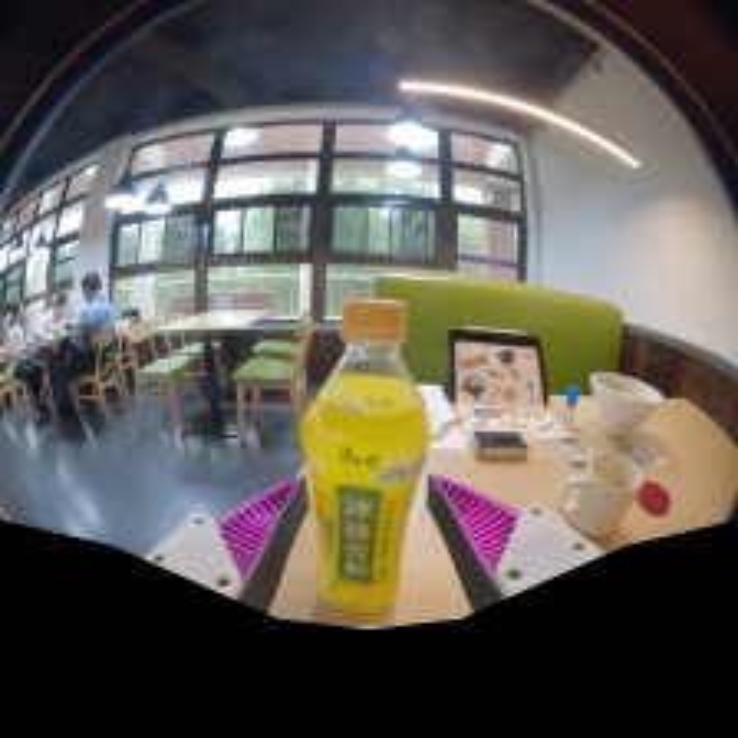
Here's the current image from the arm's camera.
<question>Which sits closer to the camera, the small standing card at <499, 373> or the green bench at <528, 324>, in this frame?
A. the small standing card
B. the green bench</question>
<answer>A</answer>
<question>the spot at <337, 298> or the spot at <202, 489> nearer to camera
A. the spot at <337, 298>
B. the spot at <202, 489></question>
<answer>B</answer>
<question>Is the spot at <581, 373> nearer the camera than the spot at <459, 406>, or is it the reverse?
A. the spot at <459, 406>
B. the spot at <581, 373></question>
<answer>A</answer>
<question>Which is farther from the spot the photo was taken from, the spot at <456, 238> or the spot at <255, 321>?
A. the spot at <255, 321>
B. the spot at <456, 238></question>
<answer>B</answer>
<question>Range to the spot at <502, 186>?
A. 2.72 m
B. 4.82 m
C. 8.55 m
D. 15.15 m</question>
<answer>A</answer>
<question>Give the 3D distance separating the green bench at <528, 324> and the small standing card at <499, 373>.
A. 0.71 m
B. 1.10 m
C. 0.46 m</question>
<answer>A</answer>
